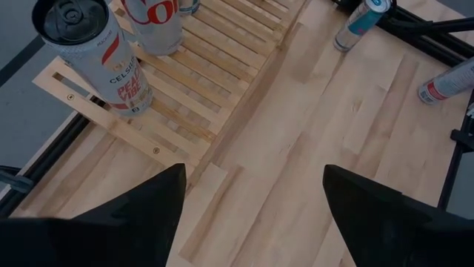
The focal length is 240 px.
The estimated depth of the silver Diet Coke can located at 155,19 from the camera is 11 in.
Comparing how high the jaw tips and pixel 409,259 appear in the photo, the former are higher.
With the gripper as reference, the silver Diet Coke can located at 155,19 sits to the left.
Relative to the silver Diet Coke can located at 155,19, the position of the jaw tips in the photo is lower.
